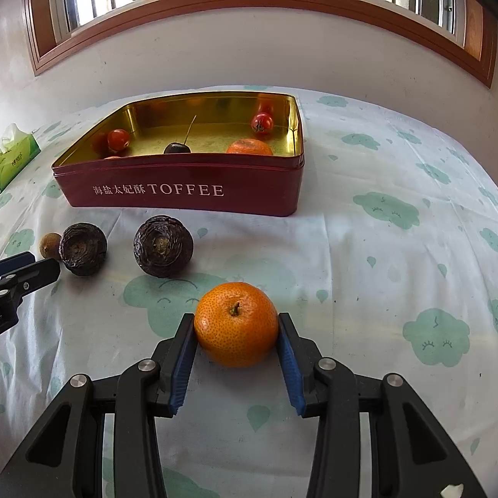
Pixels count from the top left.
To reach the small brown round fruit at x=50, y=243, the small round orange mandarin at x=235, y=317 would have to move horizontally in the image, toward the left.
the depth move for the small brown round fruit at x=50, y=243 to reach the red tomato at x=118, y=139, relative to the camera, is farther
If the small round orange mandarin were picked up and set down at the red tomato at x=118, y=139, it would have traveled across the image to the left.
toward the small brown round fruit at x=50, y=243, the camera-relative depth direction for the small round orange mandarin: farther
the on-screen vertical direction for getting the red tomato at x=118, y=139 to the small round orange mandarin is down
